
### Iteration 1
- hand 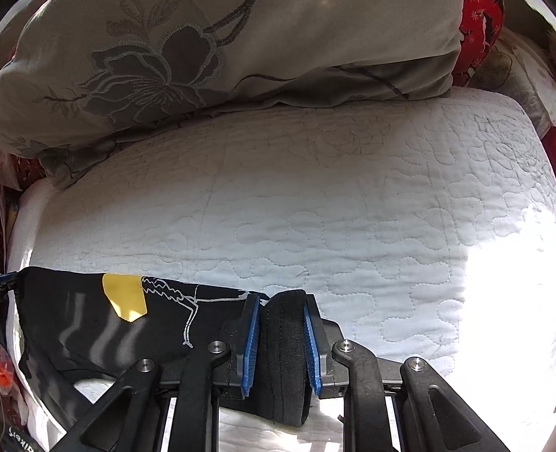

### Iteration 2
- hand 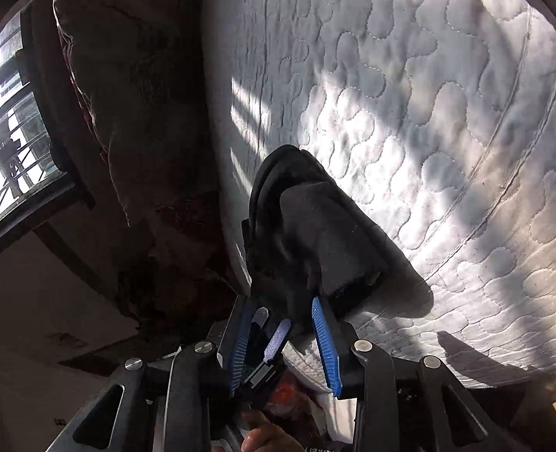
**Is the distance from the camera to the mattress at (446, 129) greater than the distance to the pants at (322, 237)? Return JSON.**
{"result": false}

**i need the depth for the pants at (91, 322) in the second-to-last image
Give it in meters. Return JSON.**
{"result_m": 0.163}

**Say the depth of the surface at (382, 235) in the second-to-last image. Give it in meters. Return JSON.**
{"result_m": 0.142}

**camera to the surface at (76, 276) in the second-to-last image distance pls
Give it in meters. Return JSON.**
{"result_m": 0.187}

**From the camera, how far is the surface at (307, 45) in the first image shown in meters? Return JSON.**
{"result_m": 0.129}

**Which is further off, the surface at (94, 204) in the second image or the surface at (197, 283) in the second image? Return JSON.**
{"result": "surface at (197, 283) in the second image"}

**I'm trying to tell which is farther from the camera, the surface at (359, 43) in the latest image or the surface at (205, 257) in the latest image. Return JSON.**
{"result": "surface at (205, 257) in the latest image"}

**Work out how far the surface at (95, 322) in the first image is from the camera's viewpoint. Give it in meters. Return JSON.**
{"result_m": 0.164}

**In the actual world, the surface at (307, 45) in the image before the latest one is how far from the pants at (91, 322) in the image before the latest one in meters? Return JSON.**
{"result_m": 0.297}

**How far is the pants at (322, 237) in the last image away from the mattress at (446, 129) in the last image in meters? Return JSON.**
{"result_m": 0.087}

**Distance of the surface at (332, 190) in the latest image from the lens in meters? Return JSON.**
{"result_m": 0.150}

